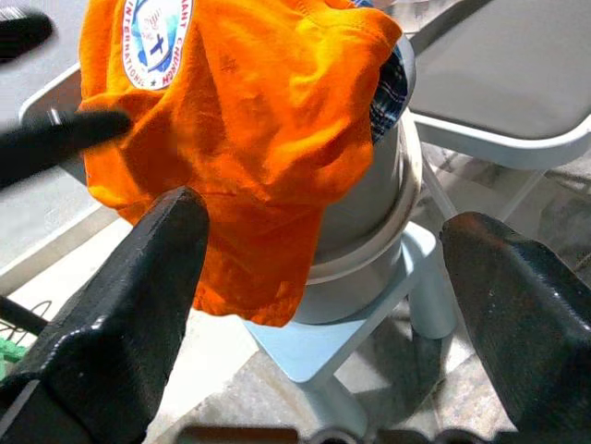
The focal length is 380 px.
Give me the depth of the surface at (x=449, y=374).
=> About 72.1 centimeters from the camera.
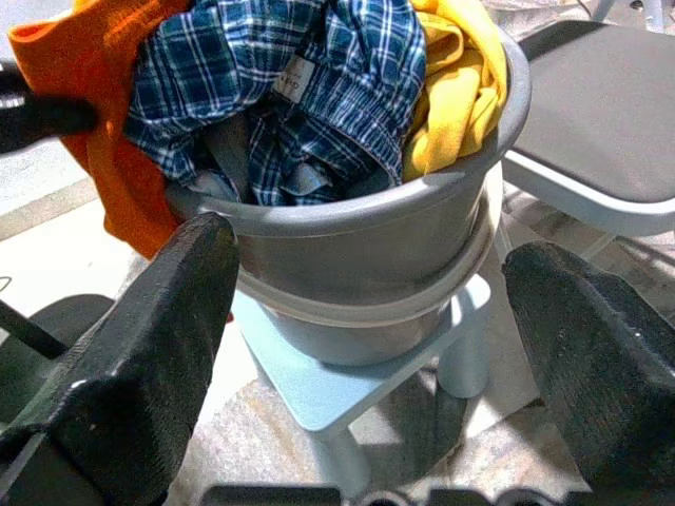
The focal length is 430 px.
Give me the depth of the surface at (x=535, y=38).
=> About 71.3 centimeters from the camera.
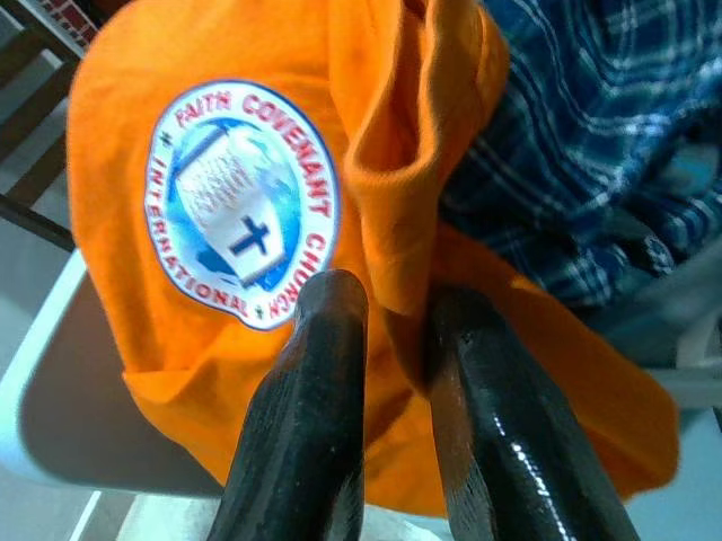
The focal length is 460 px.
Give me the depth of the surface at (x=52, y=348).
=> About 24.1 centimeters from the camera.
